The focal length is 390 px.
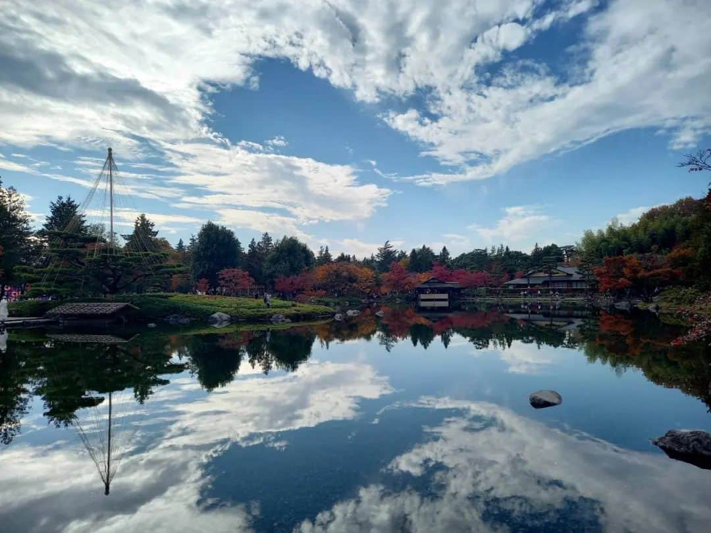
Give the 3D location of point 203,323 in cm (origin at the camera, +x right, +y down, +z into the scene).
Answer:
(-1452, 545, 3728)

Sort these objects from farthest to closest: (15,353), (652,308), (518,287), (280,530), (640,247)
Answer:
(518,287) > (640,247) > (652,308) > (15,353) > (280,530)

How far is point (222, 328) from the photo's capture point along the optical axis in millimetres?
33250

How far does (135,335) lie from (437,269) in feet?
182

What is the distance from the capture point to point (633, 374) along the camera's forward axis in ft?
50.3

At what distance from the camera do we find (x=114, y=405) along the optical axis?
11.7 m

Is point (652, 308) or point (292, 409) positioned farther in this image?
point (652, 308)

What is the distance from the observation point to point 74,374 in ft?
50.6

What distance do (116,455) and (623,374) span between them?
1735 cm

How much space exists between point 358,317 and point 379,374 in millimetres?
28901

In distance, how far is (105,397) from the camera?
1239 centimetres

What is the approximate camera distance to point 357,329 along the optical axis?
33125 millimetres

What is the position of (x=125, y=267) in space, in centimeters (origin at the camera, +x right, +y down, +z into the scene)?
(-2226, 10, 3769)

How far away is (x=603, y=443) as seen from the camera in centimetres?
898

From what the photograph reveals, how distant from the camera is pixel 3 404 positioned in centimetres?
1166

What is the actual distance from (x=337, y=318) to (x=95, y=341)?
79.8 ft

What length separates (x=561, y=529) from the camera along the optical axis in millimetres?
5809

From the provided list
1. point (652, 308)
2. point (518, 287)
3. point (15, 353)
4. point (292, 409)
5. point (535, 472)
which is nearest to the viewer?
point (535, 472)

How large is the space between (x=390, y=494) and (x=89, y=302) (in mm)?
37658

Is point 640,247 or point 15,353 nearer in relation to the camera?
point 15,353

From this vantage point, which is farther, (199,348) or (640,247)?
(640,247)

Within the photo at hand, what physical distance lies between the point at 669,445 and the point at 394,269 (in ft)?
198

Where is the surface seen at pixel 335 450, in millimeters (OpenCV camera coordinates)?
(-446, 4089, 8656)
